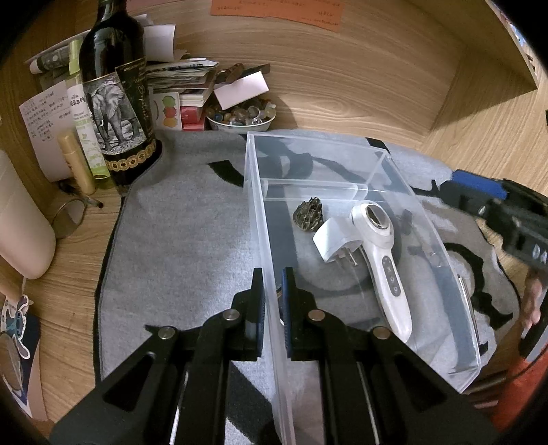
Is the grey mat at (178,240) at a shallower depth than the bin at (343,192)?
yep
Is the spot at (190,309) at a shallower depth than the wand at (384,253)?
yep
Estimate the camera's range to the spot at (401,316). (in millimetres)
~151 millimetres
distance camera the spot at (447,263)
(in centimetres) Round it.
~13 centimetres
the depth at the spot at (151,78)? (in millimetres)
~169 millimetres
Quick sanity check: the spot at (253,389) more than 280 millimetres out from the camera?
nope
